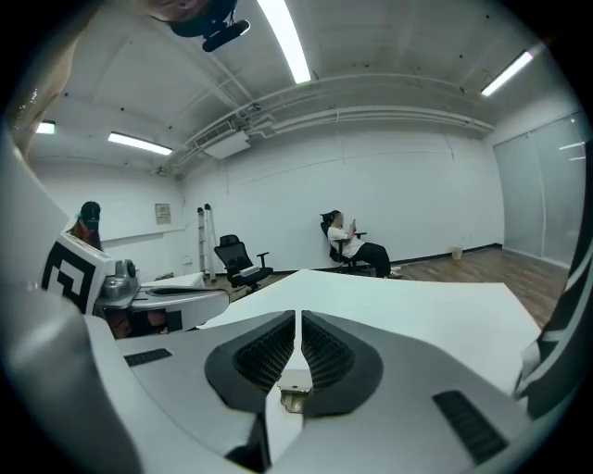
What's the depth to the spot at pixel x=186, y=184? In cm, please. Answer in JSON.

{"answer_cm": 316.9}

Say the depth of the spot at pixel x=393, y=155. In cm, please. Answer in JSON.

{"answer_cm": 206.1}

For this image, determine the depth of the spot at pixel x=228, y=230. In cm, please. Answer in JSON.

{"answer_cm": 301.2}

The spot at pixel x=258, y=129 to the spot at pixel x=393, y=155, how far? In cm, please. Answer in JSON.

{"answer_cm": 248.0}

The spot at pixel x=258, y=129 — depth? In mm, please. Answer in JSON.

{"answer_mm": 2014}

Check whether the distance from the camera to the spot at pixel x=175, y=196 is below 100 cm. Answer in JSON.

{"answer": false}

